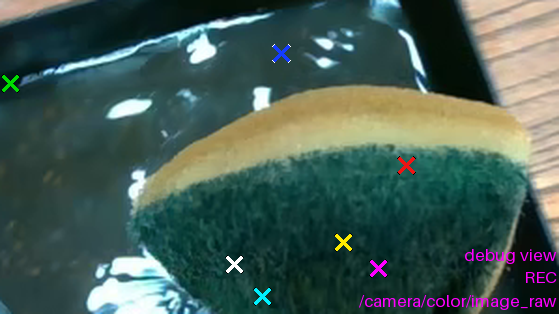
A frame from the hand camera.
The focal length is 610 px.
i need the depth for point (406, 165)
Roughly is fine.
7 cm.
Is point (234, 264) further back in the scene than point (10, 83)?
Nope.
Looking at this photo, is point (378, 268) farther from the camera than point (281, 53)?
Nope.
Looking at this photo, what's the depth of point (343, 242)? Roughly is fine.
7 cm.
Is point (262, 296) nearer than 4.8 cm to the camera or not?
Nope.
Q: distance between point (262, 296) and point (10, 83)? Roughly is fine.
17 cm.
